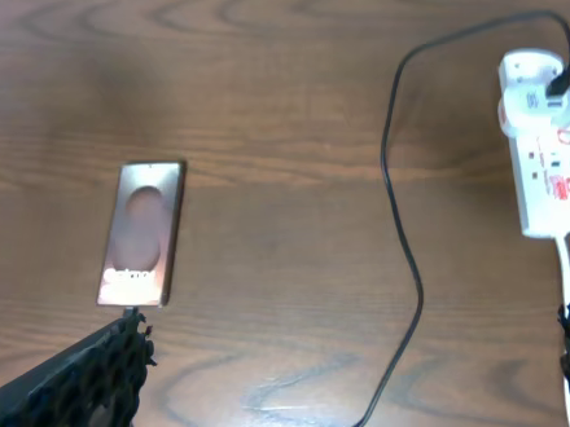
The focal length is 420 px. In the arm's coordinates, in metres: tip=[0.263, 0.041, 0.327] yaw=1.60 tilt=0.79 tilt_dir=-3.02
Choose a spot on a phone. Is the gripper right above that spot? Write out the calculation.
Phone: pixel (134, 285)
Spot straight below the gripper: (372, 349)
Gap right in the image ~ -0.251 m
Gap up in the image ~ 0.061 m
Image right, in the arm's axes = (cos(yaw), sin(yaw)) = (cos(1.60), sin(1.60)) = (-0.029, 1.000)
Image up, in the arm's axes = (-sin(yaw), cos(yaw)) = (-1.000, -0.029)
Move = gap right * image right + gap up * image up = -0.251 * (-0.029, 1.000) + 0.061 * (-1.000, -0.029) = (-0.054, -0.253) m
New position = tip + move = (0.263, 0.041) + (-0.054, -0.253) = (0.209, -0.212) m
Distance to move = sqrt((-0.054)**2 + (-0.253)**2) = 0.259 m
Lined up (within 0.02 m)? 0.259 >= 0.02, so no
